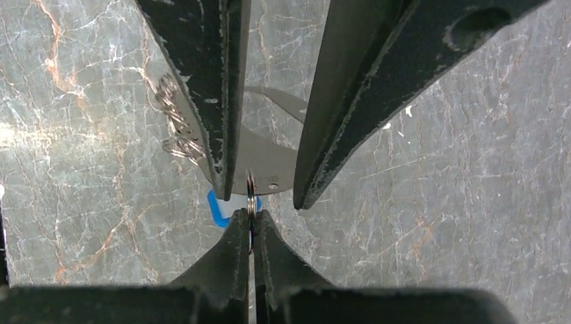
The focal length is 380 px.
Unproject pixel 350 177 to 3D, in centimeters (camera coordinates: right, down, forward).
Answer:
(6.2, 1.5, 36.9)

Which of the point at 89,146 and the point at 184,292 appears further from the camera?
the point at 89,146

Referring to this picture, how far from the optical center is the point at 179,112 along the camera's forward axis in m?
0.31

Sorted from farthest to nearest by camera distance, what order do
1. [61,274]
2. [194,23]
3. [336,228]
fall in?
[336,228] → [61,274] → [194,23]

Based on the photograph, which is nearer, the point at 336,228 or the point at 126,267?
the point at 126,267

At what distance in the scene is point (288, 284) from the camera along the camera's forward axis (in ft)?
0.26

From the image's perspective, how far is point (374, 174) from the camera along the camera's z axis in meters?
0.38

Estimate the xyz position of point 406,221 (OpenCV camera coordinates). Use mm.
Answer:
(124, 62, 402)

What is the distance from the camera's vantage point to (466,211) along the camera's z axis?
0.42m

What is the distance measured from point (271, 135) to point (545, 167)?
31.4 cm

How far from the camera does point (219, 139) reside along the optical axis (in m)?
0.09

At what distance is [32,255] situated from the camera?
0.30 m

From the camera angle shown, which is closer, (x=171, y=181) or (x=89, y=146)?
(x=89, y=146)

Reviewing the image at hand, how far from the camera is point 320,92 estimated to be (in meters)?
0.10

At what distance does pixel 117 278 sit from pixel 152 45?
0.676 feet

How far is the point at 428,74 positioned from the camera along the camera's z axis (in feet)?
0.23

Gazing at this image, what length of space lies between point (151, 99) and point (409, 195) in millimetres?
266

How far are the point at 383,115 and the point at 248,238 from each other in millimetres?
55

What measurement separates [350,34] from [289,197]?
11.11 inches

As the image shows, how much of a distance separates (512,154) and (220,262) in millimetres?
413

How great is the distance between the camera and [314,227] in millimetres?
374

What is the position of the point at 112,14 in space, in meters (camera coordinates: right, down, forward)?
(-0.129, -0.109, 0.275)

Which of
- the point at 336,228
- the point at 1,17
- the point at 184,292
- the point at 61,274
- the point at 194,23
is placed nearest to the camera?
the point at 184,292
